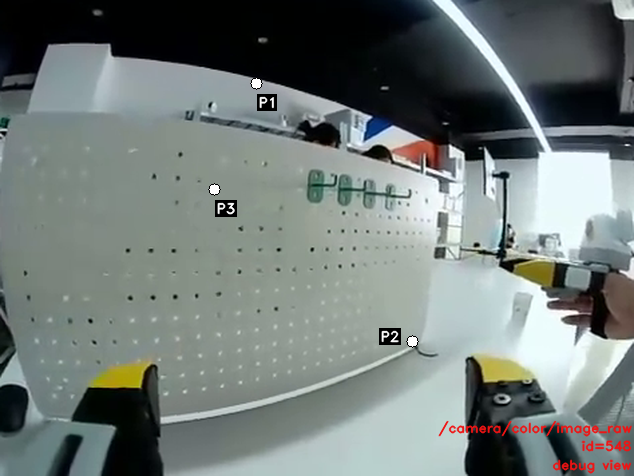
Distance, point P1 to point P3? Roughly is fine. 305 centimeters
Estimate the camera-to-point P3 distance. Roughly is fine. 29 centimeters
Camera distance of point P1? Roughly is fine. 278 centimeters
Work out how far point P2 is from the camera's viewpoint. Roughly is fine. 57 centimeters
